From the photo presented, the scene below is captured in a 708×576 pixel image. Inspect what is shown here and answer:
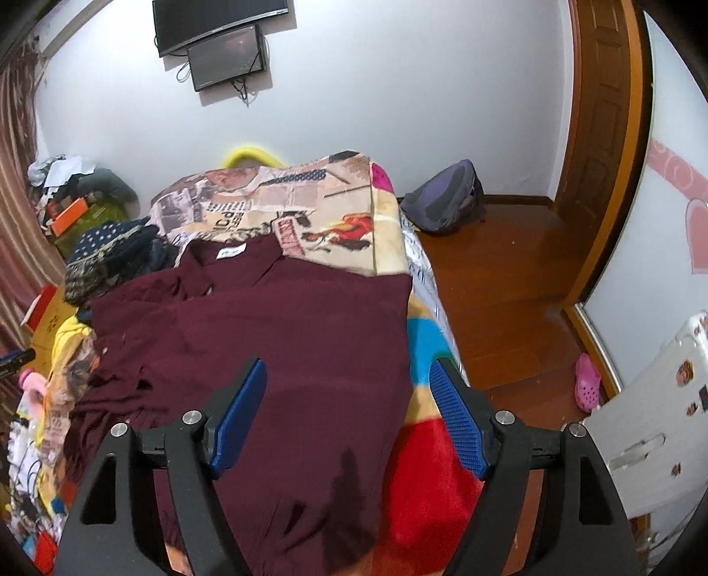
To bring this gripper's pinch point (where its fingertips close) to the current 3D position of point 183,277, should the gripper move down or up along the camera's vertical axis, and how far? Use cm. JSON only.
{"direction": "up", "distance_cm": 6.3}

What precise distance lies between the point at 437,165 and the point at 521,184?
69.4 cm

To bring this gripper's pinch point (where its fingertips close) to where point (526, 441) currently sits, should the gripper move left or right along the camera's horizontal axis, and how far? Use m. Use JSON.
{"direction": "right", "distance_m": 0.050}

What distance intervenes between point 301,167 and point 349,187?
0.172 metres

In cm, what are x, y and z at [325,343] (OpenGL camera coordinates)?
(-2.2, -5.5, -30.0)

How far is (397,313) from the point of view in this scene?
30.7 cm

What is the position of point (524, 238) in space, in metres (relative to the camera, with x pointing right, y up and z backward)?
(1.048, 0.321, -1.337)

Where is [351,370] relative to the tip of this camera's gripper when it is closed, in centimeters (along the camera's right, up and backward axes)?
(0.4, -4.2, -14.2)

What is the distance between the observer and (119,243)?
398 millimetres

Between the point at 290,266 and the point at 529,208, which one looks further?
the point at 529,208

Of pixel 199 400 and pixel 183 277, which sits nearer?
pixel 199 400

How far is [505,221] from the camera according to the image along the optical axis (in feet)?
4.809

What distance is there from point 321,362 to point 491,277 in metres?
1.128

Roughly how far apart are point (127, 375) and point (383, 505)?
1.343 feet

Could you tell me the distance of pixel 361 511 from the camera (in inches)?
6.32

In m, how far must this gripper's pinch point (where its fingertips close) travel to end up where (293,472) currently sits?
0.135

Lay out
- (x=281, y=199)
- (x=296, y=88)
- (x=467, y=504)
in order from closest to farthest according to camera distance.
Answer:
(x=467, y=504)
(x=281, y=199)
(x=296, y=88)

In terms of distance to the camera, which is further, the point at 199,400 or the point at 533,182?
the point at 533,182

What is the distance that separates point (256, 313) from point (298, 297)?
58mm

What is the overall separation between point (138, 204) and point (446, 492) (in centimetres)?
210.7

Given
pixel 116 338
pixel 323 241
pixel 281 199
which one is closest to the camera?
pixel 116 338

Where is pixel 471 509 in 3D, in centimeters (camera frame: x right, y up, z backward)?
(11.6, -19.8, -17.2)

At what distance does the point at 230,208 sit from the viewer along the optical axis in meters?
0.702

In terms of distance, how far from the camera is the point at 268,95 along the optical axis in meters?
1.113

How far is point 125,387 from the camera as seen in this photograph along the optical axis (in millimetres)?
300

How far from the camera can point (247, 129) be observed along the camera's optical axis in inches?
48.61

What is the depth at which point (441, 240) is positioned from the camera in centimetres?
137.8
